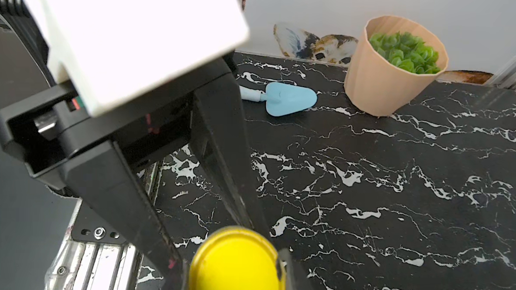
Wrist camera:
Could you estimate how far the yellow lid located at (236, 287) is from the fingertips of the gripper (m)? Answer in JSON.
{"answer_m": 0.006}
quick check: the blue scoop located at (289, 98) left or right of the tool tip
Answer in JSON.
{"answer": "right"}
